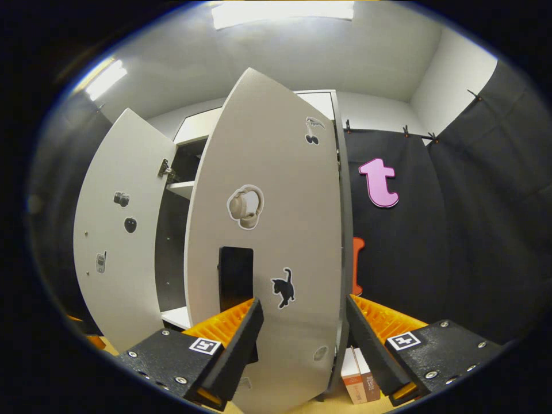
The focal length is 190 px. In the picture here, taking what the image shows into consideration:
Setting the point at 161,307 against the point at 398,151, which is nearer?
the point at 161,307

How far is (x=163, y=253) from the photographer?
1.591 ft

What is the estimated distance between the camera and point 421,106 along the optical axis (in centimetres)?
126.7

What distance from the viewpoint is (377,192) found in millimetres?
765

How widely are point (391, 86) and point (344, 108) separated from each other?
831mm

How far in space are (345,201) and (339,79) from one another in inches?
83.85

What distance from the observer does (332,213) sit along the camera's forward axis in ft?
0.990

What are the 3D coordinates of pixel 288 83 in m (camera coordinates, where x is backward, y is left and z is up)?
(-1.693, -0.083, 1.647)

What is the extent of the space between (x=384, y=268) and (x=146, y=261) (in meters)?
0.886

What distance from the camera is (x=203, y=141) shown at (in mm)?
524

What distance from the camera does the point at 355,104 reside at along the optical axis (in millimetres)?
1582

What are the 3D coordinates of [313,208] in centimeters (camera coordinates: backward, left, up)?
(-27.5, -5.7, -0.2)

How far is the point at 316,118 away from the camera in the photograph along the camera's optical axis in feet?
1.090

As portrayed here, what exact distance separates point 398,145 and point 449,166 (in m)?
0.342

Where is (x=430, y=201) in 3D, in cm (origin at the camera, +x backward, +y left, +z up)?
(-66.9, -75.1, 3.7)

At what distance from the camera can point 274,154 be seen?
0.797ft

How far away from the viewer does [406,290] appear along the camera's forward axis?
0.578m

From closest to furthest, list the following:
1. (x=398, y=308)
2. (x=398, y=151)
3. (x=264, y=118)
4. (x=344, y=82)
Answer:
1. (x=264, y=118)
2. (x=398, y=308)
3. (x=398, y=151)
4. (x=344, y=82)

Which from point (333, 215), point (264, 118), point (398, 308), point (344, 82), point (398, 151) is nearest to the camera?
point (264, 118)

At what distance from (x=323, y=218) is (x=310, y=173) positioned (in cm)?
8.5

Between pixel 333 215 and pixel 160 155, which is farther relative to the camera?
pixel 160 155

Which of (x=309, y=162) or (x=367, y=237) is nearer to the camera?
(x=309, y=162)

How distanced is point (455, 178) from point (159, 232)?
1.282 m
